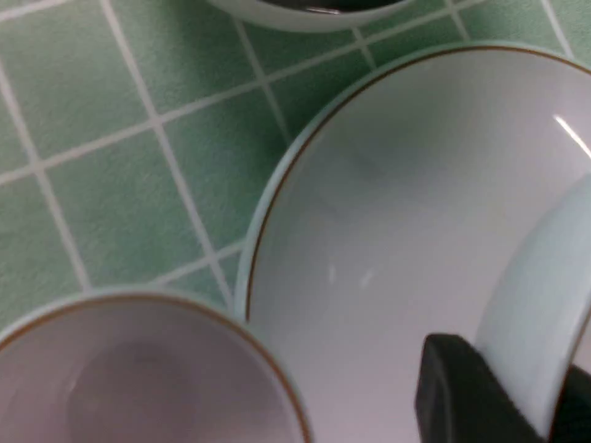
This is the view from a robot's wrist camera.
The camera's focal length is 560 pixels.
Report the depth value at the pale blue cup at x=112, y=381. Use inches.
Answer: about 6.6 inches
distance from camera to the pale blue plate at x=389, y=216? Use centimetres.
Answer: about 19.3 centimetres
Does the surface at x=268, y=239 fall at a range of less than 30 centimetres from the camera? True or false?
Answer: true
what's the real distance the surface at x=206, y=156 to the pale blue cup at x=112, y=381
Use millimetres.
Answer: about 78 millimetres
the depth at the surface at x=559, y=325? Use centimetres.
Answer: about 9.4 centimetres
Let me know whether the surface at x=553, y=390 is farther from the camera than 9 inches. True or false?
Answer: false
